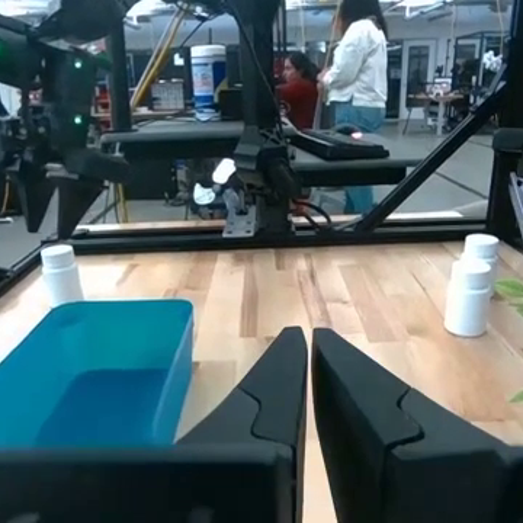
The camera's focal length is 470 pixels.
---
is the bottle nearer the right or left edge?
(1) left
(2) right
2
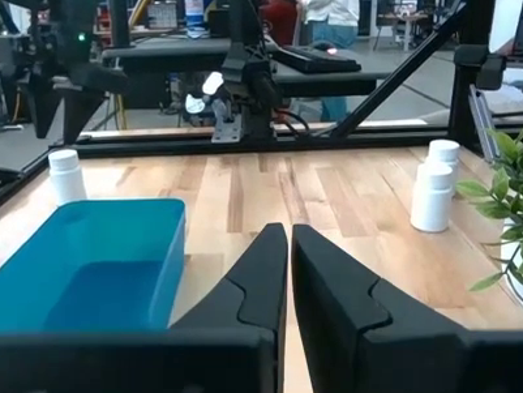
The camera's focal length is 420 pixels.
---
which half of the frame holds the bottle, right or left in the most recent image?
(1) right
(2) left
1
